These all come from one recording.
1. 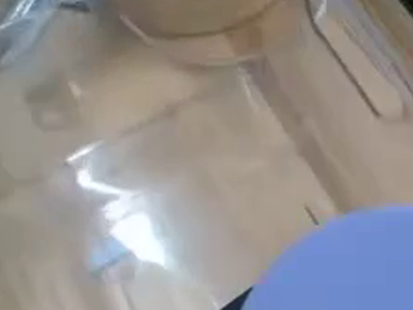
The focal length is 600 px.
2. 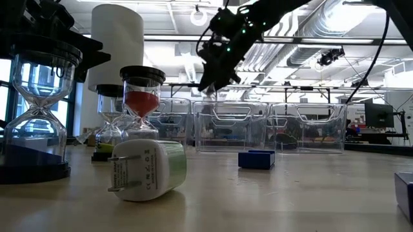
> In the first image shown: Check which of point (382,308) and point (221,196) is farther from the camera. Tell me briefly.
Point (221,196), it's more distant.
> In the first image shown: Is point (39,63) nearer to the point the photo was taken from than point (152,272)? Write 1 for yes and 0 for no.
0
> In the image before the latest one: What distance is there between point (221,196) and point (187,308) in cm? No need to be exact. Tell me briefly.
My estimate is 6cm.
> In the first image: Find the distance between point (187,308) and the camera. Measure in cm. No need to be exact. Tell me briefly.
It's roughly 28cm from the lens.
